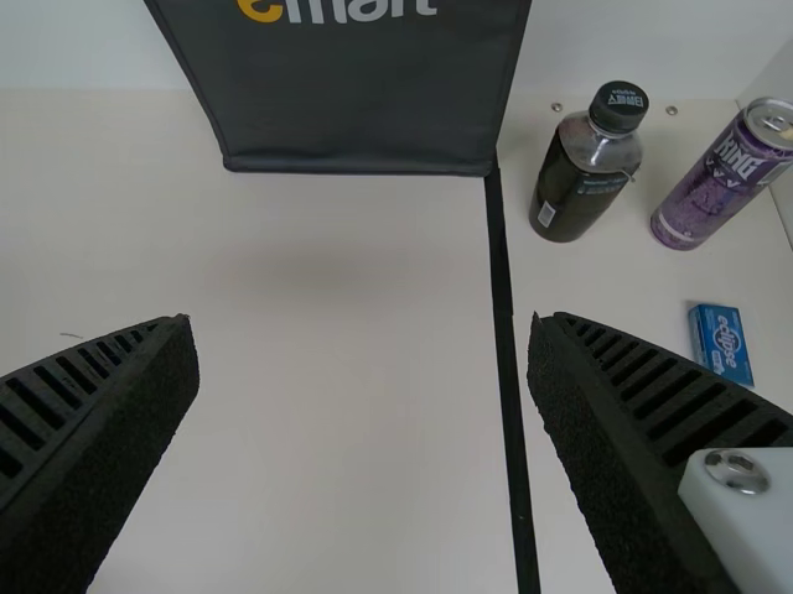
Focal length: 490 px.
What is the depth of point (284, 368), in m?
0.447
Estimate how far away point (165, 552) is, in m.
0.382
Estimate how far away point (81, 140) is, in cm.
55.8
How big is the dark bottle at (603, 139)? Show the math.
Actual size ~ 16.3 cm
Opposite edges: (535, 230), (641, 89)
Apparent size = sqrt((641 - 535)**2 + (230 - 89)**2) = 176 px
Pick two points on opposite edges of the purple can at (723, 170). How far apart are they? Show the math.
Actual size ~ 5.5 cm
Opposite edges: (706, 152), (751, 198)
Apparent size = sqrt((751 - 706)**2 + (198 - 152)**2) = 64 px
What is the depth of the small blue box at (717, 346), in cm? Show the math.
Actual size ~ 4.5 cm
Opposite edges: (694, 352), (745, 341)
Apparent size = sqrt((745 - 694)**2 + (352 - 341)**2) = 52 px
Distance = focal length * actual size / apparent size = 490 * 4.5 / 52 = 42.4 cm
